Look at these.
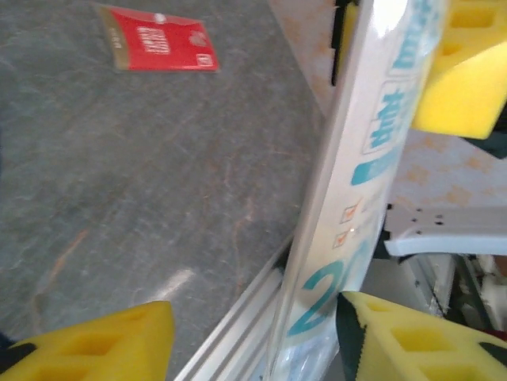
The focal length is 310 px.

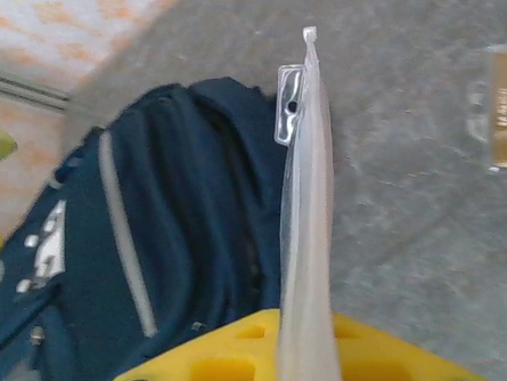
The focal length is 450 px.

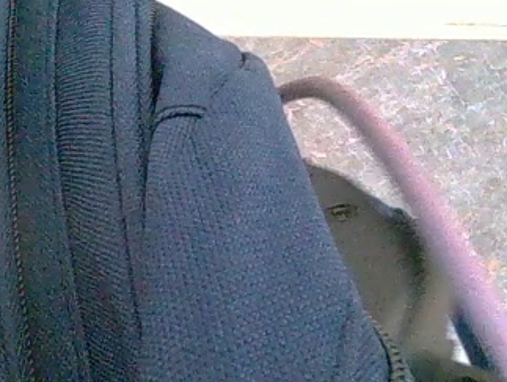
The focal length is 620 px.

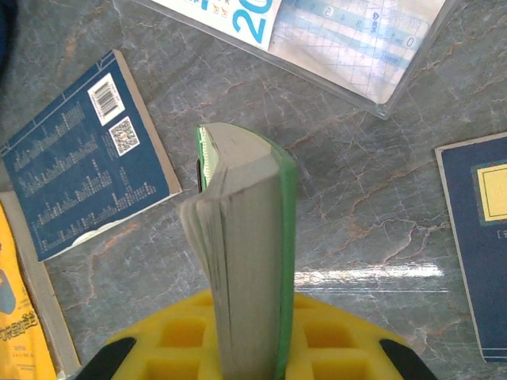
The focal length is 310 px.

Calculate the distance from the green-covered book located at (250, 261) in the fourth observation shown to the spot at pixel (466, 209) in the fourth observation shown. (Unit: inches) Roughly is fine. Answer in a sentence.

Measured in 3D, the distance from the green-covered book located at (250, 261) in the fourth observation shown to the spot at pixel (466, 209) in the fourth observation shown is 6 in.

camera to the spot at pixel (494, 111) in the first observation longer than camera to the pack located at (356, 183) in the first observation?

yes

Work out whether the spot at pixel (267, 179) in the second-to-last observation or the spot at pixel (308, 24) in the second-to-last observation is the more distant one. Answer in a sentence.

Comparing the spot at pixel (308, 24) in the second-to-last observation and the spot at pixel (267, 179) in the second-to-last observation, the more distant object is the spot at pixel (308, 24) in the second-to-last observation.

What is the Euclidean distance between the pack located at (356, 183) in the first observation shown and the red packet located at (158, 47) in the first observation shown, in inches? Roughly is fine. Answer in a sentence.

From the pack located at (356, 183) in the first observation shown to the red packet located at (158, 47) in the first observation shown it is 16 in.

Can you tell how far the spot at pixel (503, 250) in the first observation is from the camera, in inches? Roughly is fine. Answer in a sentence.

The spot at pixel (503, 250) in the first observation appears at a camera distance of 14 in.

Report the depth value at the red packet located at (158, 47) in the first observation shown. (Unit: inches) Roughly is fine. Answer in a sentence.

The distance between the lens and the red packet located at (158, 47) in the first observation shown is 16 in.

